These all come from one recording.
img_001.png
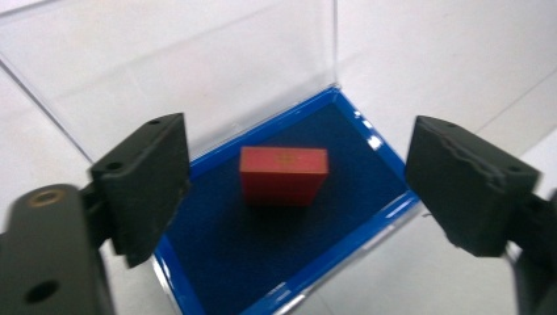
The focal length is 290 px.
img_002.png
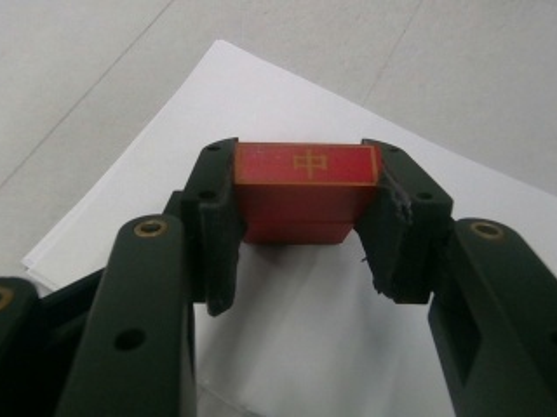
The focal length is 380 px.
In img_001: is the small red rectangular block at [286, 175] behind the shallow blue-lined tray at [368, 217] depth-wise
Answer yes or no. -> no
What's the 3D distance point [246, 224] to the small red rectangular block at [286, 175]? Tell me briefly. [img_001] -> I get 4.3 cm.
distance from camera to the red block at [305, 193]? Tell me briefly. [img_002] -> That's 9.4 cm.
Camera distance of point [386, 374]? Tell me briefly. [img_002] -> I'd estimate 10.8 cm.
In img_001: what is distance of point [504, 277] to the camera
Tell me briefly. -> The depth is 14.7 cm.
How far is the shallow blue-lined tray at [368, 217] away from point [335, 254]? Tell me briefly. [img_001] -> The distance is about 2.6 cm.
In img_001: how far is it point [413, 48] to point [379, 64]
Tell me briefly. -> Somewhere around 3.4 cm.
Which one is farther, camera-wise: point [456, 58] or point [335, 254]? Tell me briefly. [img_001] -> Point [456, 58] sits farther back.
